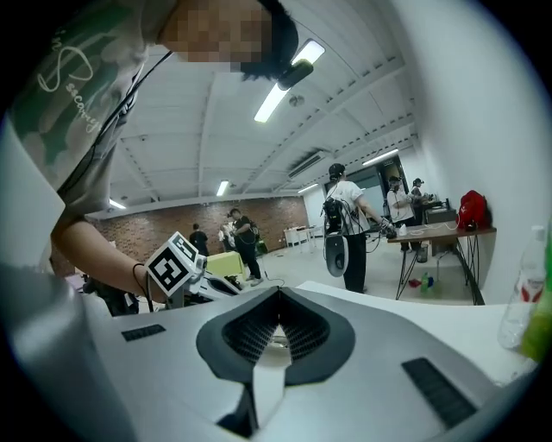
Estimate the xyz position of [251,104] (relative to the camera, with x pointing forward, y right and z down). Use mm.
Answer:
(1537, -412, -1794)

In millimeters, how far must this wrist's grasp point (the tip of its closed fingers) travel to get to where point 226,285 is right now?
199

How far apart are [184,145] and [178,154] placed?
0.300 metres

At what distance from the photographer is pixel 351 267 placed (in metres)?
1.333

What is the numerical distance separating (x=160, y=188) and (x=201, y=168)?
65.60 inches

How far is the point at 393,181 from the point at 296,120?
224.3 centimetres

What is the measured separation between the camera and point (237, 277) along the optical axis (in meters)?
2.684

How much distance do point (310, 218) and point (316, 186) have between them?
1216 millimetres

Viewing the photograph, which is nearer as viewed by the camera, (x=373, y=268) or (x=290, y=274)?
(x=373, y=268)

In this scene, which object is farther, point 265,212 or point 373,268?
point 265,212

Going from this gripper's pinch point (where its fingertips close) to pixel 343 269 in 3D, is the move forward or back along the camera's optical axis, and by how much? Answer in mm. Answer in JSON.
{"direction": "forward", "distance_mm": 1112}

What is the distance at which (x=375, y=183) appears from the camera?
12.801ft

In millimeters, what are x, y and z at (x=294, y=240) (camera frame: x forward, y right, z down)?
(4935, 601, 625)

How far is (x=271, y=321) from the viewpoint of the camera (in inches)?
3.68

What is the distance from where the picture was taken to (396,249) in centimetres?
234.2

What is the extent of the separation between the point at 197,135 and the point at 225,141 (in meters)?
0.544

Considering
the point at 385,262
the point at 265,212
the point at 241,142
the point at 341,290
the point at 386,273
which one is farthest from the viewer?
the point at 265,212

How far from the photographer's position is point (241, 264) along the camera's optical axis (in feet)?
7.254

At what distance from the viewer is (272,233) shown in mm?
5065

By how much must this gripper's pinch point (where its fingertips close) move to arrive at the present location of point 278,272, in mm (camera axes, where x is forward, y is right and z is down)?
(2974, -10, 1128)

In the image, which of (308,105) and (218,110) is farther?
(308,105)

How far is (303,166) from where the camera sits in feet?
12.050

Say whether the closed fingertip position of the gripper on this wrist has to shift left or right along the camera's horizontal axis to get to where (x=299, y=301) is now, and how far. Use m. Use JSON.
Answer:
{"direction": "right", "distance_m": 0.021}

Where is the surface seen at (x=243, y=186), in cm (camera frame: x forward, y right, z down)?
(455.3, -127.9, -135.4)

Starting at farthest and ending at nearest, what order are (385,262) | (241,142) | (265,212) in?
(265,212), (241,142), (385,262)

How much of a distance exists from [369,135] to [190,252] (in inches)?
168.65

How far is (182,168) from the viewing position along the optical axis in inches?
101.17
